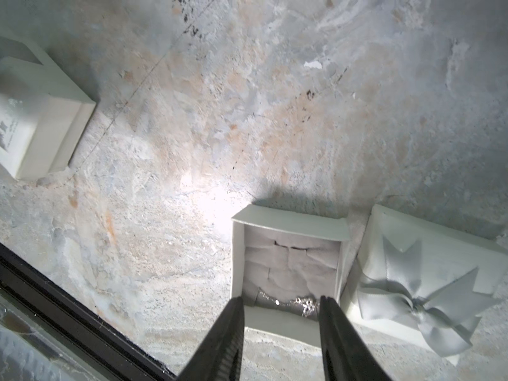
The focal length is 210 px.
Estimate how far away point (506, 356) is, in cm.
14.4
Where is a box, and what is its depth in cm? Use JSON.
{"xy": [454, 251], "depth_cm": 12.1}
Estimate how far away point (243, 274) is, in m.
0.17
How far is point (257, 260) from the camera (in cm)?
16.0
